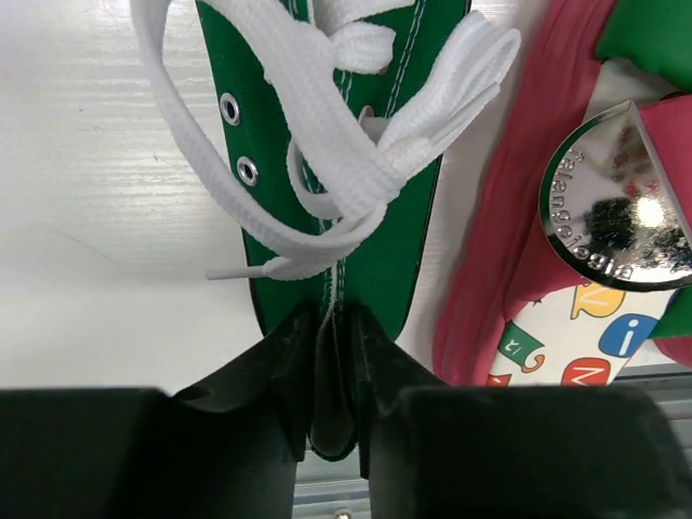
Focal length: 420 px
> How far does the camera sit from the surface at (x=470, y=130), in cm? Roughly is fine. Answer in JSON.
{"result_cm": 16}
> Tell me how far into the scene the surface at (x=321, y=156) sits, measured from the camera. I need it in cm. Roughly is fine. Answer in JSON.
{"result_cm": 8}
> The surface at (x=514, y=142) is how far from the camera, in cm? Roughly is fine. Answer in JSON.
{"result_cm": 15}
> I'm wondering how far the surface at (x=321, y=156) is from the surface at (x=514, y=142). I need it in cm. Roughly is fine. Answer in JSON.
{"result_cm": 11}
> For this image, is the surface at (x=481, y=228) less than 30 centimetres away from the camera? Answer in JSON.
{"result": true}
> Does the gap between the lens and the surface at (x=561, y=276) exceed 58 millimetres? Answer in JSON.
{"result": true}
